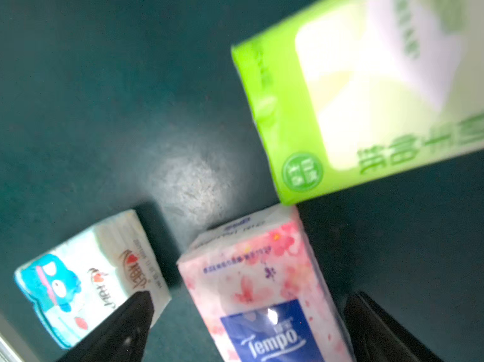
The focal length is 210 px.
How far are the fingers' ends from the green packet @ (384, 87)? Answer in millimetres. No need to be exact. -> 92 millimeters
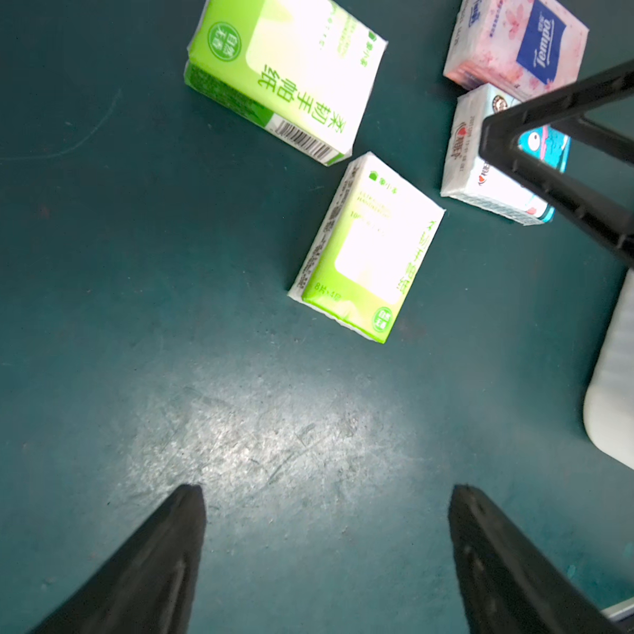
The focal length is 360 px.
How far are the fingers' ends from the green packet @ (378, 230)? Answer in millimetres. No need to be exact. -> 115 millimeters
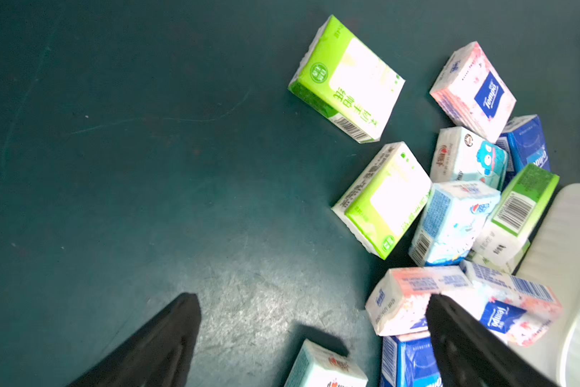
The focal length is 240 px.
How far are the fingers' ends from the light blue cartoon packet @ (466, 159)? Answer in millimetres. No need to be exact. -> 184 millimeters
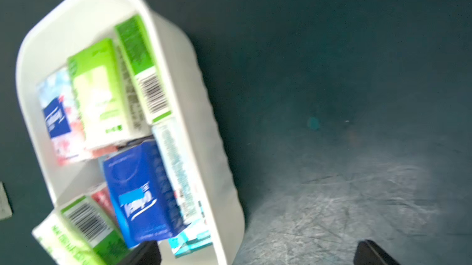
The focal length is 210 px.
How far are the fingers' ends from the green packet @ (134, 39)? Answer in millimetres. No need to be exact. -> 166 millimeters
